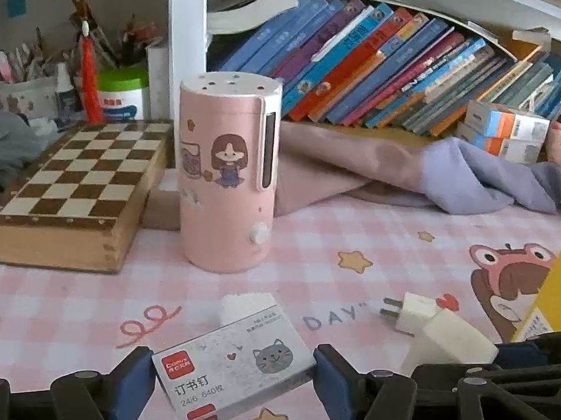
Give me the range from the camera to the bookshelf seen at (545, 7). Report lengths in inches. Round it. About 18 in.
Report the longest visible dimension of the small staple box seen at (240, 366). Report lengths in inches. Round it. About 2 in.
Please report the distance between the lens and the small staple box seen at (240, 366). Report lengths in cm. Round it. About 14 cm.
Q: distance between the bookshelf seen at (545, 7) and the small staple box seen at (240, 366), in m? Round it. About 0.71 m.
